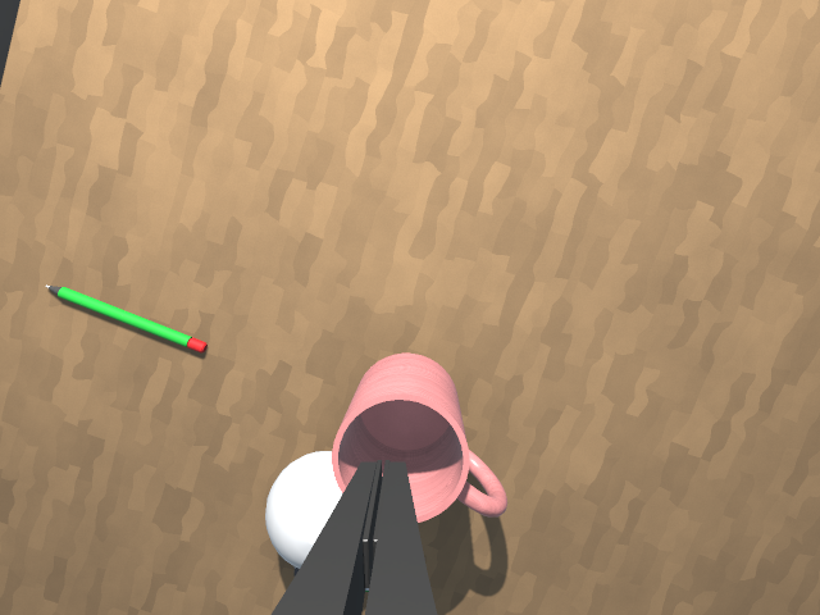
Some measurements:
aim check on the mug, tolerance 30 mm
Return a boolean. false
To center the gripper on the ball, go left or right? left
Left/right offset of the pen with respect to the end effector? left by 172 mm
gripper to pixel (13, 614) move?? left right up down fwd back left by 273 mm, then down by 209 mm, then forward by 202 mm
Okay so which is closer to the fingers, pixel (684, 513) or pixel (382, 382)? pixel (382, 382)
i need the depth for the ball 283 mm
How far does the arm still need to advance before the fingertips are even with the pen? 201 mm
